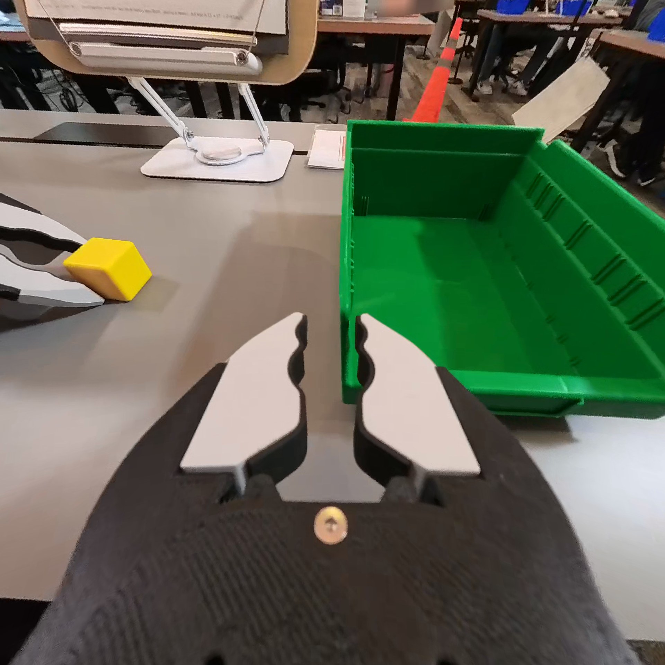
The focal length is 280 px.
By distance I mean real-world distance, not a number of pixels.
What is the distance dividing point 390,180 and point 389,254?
0.315ft

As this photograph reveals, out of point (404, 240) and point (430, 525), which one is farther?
point (404, 240)

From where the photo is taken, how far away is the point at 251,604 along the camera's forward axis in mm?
41

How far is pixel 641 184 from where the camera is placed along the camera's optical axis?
2.000m

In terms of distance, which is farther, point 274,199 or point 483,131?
point 274,199

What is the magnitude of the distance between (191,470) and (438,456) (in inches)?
2.26

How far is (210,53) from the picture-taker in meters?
0.303

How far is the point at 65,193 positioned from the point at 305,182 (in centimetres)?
34.0

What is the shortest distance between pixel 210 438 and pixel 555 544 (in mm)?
75

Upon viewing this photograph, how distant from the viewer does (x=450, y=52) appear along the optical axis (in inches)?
88.61

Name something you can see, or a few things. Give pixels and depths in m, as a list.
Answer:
- paper sheet (327,149): 0.516 m
- cube (108,268): 0.241 m
- empty green bin (442,131): 0.300 m
- orange cone (435,82): 2.349 m

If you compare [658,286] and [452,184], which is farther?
[452,184]

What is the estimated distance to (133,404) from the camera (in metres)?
0.207

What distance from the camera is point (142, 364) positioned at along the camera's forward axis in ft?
0.747

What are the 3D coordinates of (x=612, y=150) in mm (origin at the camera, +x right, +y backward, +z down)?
(2187, -2176, -1417)

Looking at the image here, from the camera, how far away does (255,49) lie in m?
0.309

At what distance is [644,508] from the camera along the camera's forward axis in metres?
0.172

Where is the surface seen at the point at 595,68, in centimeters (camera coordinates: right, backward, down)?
(158.9, -168.5, -159.3)
